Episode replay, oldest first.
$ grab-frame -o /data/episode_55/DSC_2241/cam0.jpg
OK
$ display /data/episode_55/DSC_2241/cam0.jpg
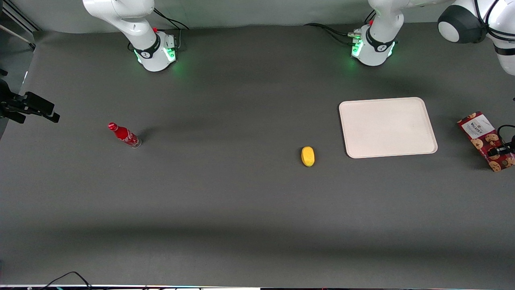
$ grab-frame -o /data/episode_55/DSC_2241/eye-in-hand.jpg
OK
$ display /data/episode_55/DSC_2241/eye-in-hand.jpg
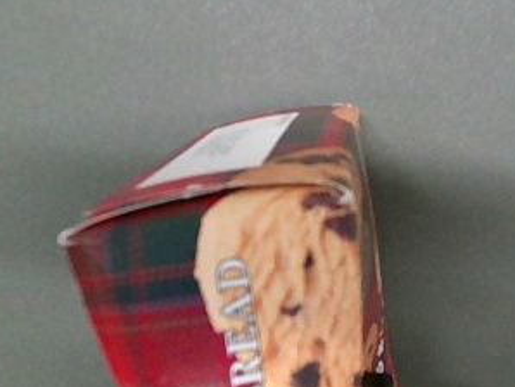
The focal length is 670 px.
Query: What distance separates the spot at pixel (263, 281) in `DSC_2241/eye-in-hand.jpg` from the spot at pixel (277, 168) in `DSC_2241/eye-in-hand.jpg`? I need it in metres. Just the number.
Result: 0.016
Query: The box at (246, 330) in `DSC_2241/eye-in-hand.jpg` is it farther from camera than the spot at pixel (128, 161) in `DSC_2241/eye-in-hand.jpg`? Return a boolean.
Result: False
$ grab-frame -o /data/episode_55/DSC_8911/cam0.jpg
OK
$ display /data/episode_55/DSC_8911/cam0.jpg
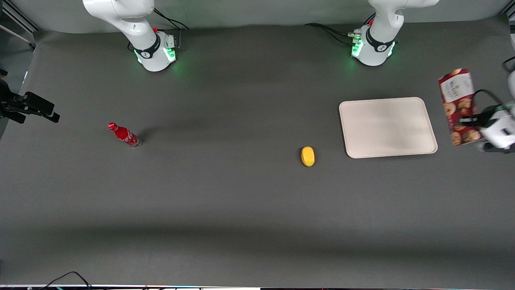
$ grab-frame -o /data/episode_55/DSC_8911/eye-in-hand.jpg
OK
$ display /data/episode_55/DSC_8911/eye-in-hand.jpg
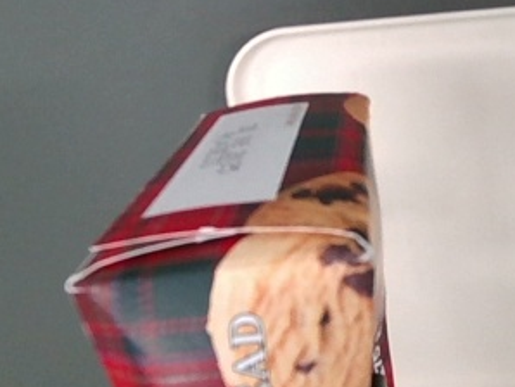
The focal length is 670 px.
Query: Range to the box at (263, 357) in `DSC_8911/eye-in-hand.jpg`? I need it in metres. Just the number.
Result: 0.077
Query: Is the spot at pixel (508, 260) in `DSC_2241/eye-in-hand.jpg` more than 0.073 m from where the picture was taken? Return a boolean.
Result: True
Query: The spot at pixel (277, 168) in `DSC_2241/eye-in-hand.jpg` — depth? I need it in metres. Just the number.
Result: 0.092
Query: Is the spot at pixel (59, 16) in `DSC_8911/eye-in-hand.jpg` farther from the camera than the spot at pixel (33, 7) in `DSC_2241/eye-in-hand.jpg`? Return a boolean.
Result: True
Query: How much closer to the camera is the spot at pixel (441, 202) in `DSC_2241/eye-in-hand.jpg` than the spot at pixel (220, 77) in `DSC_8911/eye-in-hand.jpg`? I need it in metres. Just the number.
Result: 0.217
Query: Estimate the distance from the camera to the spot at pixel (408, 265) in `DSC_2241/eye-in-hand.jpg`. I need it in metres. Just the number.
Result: 0.168
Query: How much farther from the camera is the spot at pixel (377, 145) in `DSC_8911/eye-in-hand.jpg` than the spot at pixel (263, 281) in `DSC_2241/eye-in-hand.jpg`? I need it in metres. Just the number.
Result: 0.293
